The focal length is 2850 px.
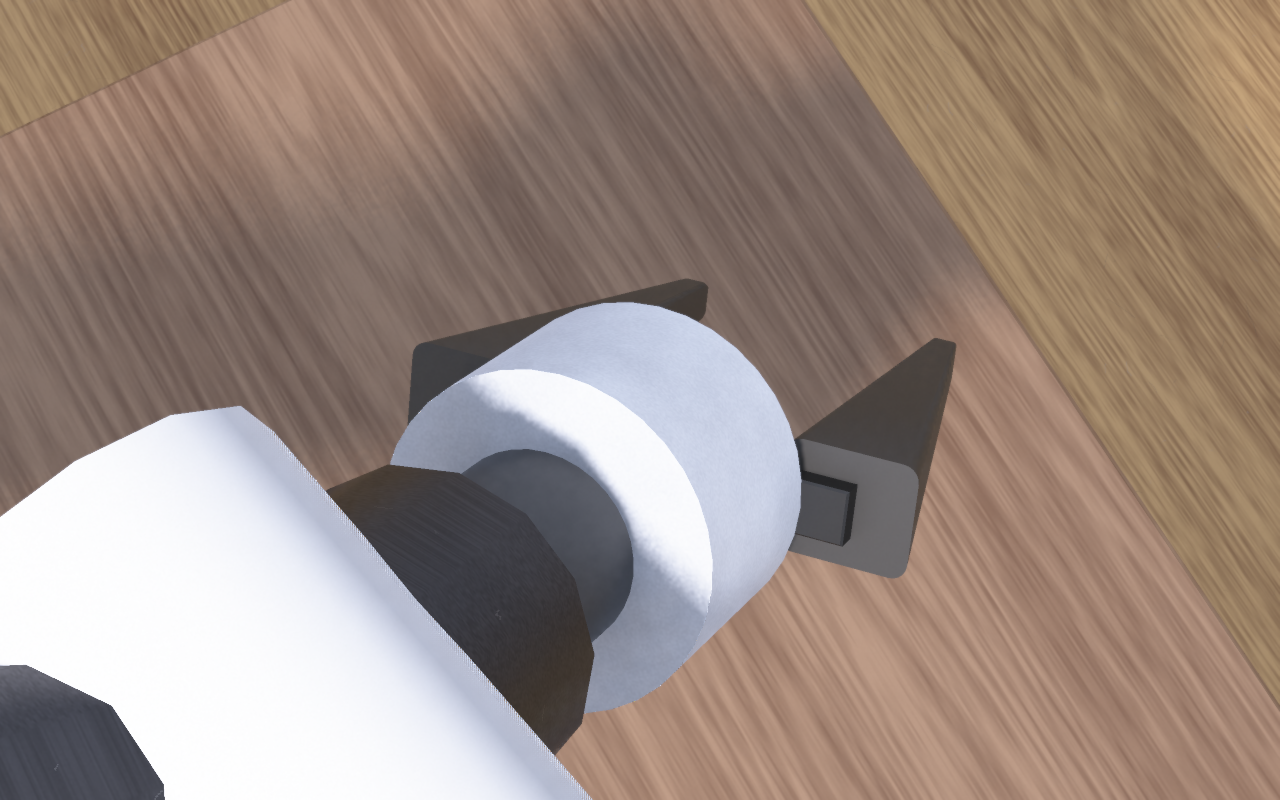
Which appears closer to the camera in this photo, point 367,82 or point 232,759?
point 232,759

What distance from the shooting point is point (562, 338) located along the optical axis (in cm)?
59.2

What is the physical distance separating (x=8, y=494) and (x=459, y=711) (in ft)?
1.62

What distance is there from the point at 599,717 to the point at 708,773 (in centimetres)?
3.8

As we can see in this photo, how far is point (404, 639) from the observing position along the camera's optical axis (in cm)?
46.4

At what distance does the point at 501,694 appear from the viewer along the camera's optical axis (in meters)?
0.49

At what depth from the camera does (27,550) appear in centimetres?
45.2

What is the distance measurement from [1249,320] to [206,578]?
4.810 feet

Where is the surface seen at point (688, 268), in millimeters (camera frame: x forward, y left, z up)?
(952, -16, 44)

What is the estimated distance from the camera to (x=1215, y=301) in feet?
6.06

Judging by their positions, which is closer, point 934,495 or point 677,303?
point 677,303

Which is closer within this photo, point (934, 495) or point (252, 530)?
point (252, 530)

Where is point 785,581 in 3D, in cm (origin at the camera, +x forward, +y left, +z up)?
(91.0, -4.6, -5.8)

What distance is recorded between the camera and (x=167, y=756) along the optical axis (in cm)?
44.0

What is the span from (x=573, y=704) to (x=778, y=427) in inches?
3.96

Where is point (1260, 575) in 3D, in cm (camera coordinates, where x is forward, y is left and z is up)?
(177.5, -38.6, -10.9)

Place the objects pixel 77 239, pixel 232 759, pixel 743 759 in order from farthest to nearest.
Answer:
1. pixel 77 239
2. pixel 743 759
3. pixel 232 759

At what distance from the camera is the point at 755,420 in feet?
1.96

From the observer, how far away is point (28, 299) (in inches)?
37.20

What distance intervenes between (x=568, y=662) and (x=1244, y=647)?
51.18 inches

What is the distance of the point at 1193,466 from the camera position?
1803mm

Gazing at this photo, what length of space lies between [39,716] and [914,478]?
0.23m

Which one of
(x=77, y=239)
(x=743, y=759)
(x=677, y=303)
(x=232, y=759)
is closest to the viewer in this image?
(x=232, y=759)
